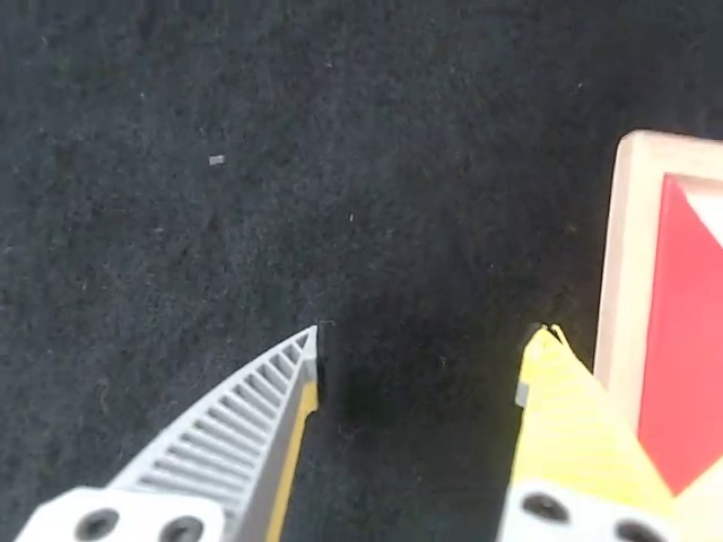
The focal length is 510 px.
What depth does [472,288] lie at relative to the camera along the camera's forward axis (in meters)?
0.145

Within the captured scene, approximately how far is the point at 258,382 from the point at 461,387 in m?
0.062

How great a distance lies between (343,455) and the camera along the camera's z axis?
141mm

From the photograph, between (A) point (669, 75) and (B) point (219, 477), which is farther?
(A) point (669, 75)

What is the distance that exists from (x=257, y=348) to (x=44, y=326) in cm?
5.7

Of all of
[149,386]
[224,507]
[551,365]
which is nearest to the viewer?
[224,507]

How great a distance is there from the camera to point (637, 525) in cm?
6.7

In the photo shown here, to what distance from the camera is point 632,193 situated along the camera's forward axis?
0.143 metres

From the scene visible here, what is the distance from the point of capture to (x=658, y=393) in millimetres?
138

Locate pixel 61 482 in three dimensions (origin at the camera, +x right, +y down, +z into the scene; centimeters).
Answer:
(-7.7, 5.8, 13.7)

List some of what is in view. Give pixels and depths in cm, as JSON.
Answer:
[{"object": "black counter", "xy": [284, 169], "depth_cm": 14.3}]

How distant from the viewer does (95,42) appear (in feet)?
0.465

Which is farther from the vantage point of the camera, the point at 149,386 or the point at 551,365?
the point at 149,386

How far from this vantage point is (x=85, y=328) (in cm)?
13.9

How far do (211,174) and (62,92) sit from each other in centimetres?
4.6

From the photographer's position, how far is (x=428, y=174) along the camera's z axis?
14.5 centimetres

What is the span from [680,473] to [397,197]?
0.106 m

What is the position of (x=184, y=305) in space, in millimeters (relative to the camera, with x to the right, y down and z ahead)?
(-45, 11, 141)
